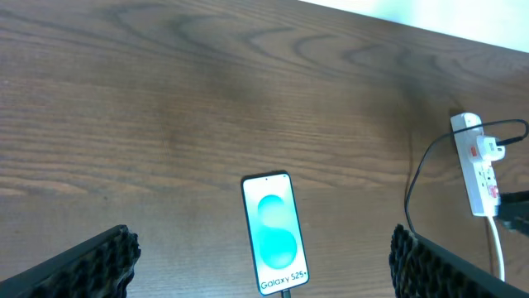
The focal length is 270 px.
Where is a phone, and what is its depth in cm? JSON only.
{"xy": [274, 230], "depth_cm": 37.6}
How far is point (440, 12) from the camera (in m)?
0.564
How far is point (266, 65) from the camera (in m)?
0.444
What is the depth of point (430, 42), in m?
0.603
